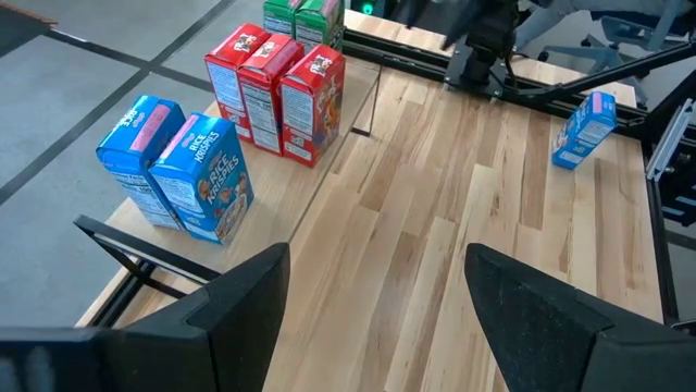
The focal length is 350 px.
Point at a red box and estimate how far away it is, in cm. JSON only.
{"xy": [312, 82], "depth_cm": 35.0}
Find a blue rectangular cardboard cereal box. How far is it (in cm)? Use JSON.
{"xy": [134, 143], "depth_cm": 29.4}
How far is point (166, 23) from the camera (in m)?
2.247
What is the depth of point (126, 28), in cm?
217.9
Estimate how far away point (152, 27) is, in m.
2.206
